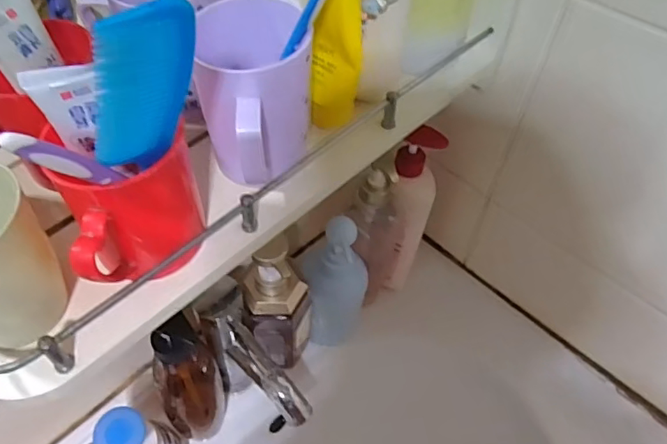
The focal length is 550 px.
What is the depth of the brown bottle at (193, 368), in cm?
52.1
